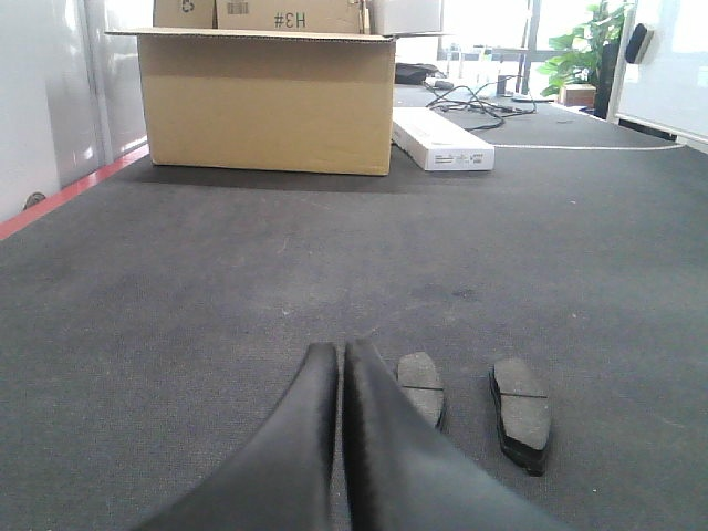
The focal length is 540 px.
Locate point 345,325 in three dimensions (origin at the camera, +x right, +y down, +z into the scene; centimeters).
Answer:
(0.6, 7.5, 50.1)

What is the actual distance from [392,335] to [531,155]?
89.8 cm

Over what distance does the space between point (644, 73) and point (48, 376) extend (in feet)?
5.78

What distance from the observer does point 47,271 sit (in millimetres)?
591

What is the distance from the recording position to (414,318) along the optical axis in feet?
1.70

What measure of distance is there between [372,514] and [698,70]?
1.66 meters

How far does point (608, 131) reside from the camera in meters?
1.59

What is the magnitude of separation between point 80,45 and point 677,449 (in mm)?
1061

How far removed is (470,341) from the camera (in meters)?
0.48

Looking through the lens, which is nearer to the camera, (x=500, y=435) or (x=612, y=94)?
(x=500, y=435)

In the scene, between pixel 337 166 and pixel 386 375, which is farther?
pixel 337 166

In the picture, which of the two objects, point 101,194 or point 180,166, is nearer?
point 101,194

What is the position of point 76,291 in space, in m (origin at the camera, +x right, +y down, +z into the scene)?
(-0.260, 0.047, 0.550)

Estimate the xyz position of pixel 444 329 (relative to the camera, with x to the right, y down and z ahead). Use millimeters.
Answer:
(96, 78, 501)

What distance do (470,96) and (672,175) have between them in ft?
4.83

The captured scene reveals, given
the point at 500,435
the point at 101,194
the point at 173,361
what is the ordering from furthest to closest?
the point at 101,194
the point at 173,361
the point at 500,435

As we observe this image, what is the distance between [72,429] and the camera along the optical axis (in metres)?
0.36

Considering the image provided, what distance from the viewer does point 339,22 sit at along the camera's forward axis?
37.51 inches

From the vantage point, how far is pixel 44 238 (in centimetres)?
68.5

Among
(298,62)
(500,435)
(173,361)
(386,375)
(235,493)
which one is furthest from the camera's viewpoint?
(298,62)

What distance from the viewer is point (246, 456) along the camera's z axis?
7.8cm

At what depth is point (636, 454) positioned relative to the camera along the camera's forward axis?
359 mm

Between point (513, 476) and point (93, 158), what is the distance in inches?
38.08
